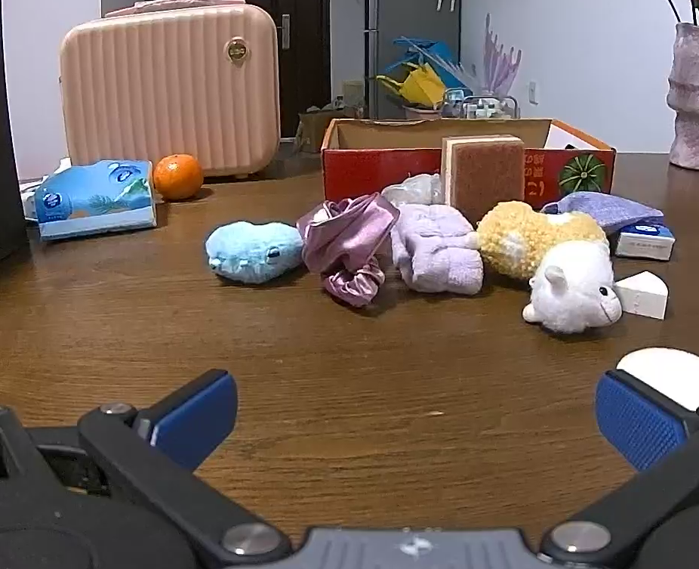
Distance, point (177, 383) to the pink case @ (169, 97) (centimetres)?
I get 49.5 cm.
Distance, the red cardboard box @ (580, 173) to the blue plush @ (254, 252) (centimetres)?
I get 37.4 cm.
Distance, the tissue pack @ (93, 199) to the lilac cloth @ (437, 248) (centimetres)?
I get 36.9 cm.
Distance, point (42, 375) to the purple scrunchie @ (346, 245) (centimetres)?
I get 23.1 cm.
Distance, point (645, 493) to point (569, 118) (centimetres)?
I get 194.0 cm.
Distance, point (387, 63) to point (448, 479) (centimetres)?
I get 317.4 cm.
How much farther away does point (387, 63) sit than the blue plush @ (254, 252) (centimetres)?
267.2 cm farther.
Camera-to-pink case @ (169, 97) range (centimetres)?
Roughly 69.8 cm from the viewpoint.
